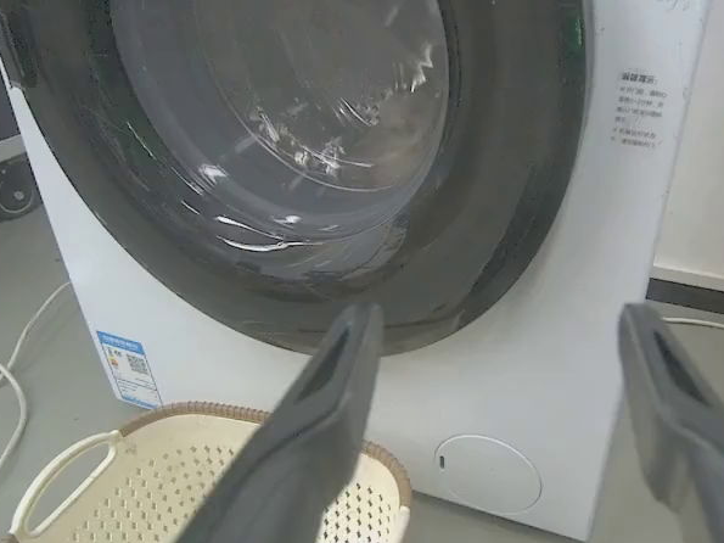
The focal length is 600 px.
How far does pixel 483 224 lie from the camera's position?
1.329 ft

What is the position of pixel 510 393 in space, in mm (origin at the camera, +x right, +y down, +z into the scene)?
(134, 112, 525)

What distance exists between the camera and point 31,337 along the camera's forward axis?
40.86 inches

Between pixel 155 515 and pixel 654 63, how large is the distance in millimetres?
624

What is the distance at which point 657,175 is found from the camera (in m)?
0.372

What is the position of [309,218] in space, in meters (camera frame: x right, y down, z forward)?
(-0.045, -0.048, 0.562)

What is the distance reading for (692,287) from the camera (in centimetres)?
92.5

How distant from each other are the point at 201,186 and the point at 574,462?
0.431 m

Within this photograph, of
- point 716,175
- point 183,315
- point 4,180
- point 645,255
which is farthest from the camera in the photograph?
point 4,180

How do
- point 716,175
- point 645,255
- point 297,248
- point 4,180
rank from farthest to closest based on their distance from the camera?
point 4,180 > point 716,175 > point 297,248 > point 645,255

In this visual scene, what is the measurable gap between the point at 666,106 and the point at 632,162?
0.139 ft

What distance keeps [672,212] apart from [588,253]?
58.7 centimetres

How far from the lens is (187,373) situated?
732 mm

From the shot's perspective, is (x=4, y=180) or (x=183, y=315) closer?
(x=183, y=315)

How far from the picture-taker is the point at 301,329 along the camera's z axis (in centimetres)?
54.6

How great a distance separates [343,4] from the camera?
1.538 feet

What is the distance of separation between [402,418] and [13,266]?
0.958 metres

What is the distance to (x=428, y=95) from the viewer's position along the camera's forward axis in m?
0.463

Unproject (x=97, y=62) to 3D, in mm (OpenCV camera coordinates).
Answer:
(-218, -176, 554)

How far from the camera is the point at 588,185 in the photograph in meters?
0.400

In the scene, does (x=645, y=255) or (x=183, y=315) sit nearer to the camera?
(x=645, y=255)

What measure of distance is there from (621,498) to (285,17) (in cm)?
61.1

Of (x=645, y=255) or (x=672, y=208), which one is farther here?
(x=672, y=208)
